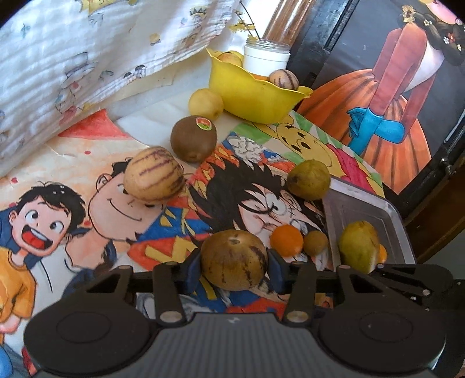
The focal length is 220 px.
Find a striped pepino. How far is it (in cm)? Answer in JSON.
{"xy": [154, 174], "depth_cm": 16.3}
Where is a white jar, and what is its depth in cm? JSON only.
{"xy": [266, 57], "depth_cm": 29.4}
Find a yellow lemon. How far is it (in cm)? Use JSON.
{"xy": [205, 103], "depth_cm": 30.0}
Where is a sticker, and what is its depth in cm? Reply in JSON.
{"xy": [204, 124], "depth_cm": 23.1}
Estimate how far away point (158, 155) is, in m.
0.168
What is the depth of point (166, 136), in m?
0.269
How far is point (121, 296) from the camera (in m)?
0.066
